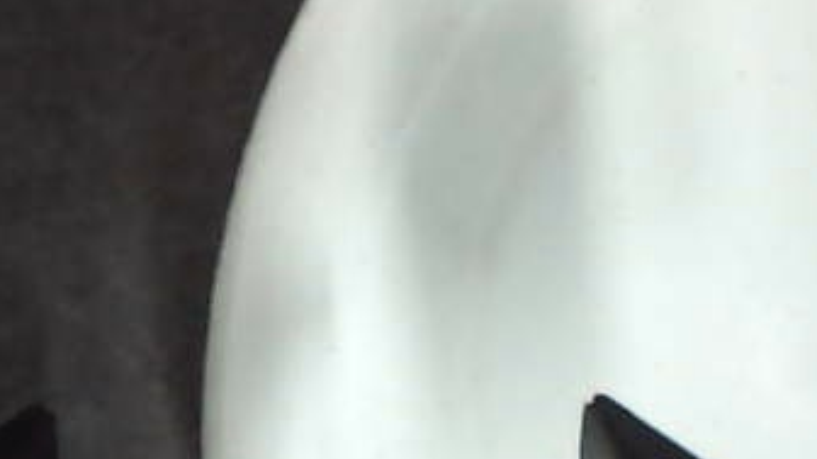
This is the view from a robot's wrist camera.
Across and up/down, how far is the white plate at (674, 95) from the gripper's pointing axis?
right 0.049 meters, then up 0.026 meters
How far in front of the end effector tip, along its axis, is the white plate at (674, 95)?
0.046 meters
